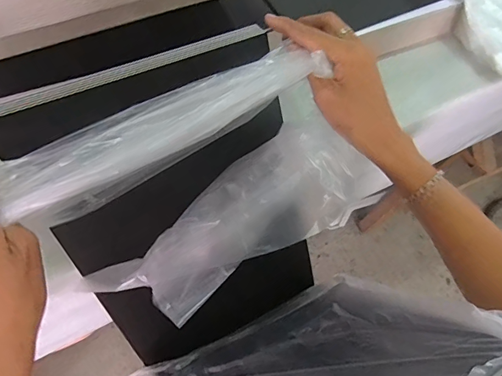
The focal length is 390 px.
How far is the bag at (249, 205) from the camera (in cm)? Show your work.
Edge pixels: (92, 291), (322, 115)
Physical size ≈ 27.6 cm
Apparent size = √((322 − 92)² + (291 − 115)²) = 290 px
Depth = focal length × physical size / apparent size = 390 × 27.6 / 290 = 37.1 cm
